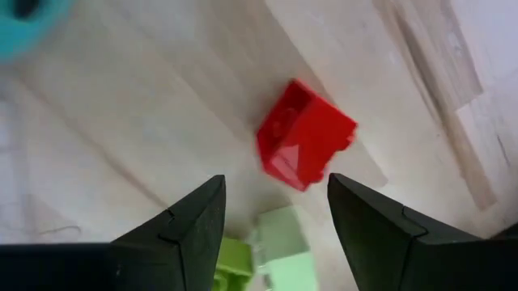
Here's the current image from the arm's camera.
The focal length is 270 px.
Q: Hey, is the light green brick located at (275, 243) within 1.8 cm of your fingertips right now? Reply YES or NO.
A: NO.
